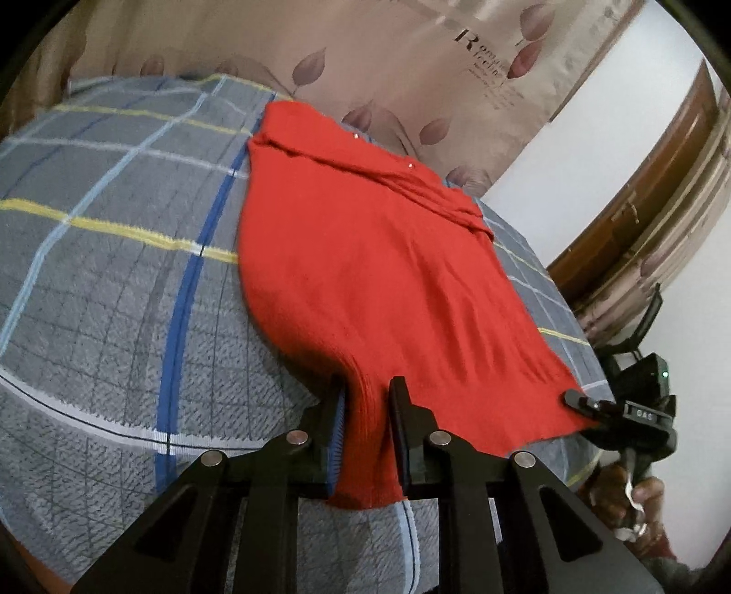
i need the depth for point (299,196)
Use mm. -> 226
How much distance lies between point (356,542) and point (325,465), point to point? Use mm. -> 66
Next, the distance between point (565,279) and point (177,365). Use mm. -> 1269
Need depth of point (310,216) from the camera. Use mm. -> 215
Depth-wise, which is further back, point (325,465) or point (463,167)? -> point (463,167)
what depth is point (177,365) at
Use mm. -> 102
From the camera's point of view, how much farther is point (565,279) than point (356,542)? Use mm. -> 872
